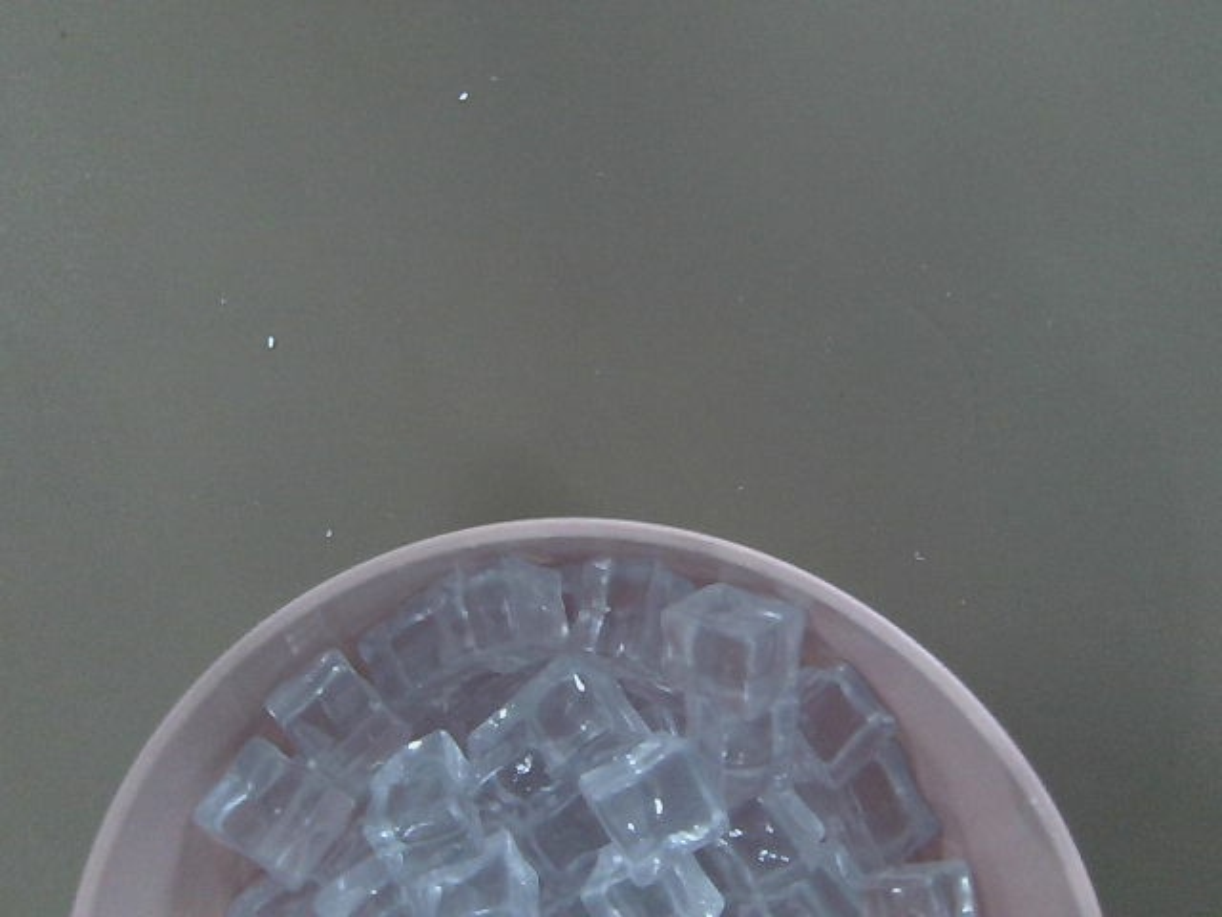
Prompt: Checking: how far is the ice seen at 273,810 from my camera right now? [mm]
Response: 198 mm

Prompt: need width of the ice seen at 273,810
[mm]
Response: 29 mm

